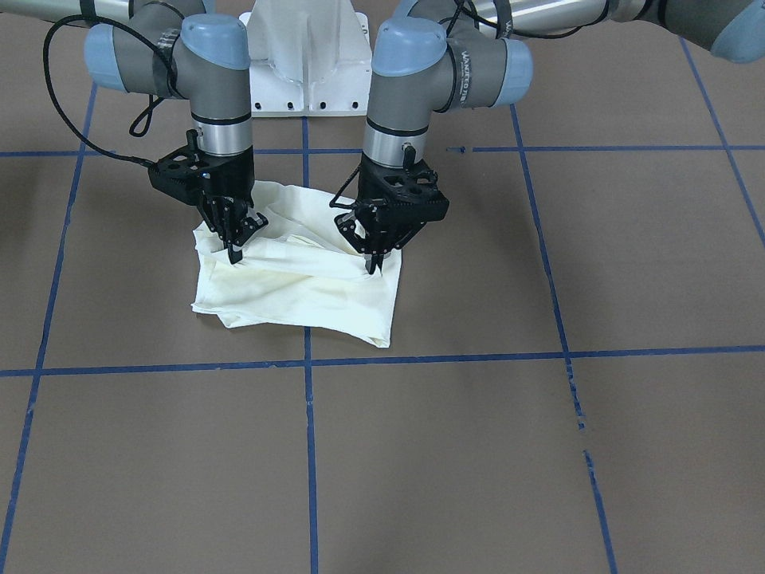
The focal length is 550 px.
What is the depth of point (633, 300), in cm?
90.1
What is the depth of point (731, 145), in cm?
105.8
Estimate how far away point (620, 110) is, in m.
1.070
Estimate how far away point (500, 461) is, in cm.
78.2
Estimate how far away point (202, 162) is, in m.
0.690
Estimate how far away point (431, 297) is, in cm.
88.7
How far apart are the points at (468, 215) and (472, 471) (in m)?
0.429
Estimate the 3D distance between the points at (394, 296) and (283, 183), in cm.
27.3
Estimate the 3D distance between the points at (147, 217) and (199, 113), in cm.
31.3
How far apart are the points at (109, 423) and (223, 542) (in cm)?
23.3
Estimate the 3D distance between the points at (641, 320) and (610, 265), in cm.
10.6
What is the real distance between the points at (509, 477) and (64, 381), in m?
0.655
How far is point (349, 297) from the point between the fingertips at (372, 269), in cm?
6.5
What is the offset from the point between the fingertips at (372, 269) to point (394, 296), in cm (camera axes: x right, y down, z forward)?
3.8, 4.0, 7.2
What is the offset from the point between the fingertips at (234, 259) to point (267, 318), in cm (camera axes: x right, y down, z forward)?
5.0, 9.0, -0.1
